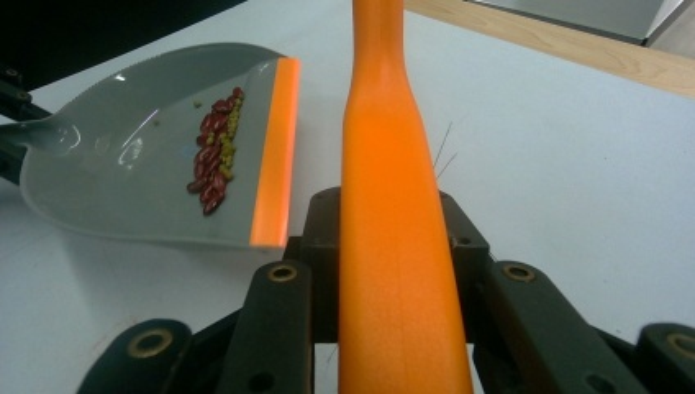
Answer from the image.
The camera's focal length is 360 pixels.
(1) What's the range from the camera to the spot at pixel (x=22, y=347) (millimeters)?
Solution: Somewhere near 204mm.
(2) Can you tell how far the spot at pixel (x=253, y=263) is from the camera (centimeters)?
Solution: It's about 22.2cm away.
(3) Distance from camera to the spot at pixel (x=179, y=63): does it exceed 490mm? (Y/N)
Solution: N.
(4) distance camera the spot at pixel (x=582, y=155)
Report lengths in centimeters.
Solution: The spot at pixel (x=582, y=155) sits about 24.6cm away.
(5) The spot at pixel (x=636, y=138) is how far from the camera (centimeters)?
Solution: The camera is 25.0cm from the spot at pixel (x=636, y=138).
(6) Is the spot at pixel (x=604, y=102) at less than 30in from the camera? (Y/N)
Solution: Y.
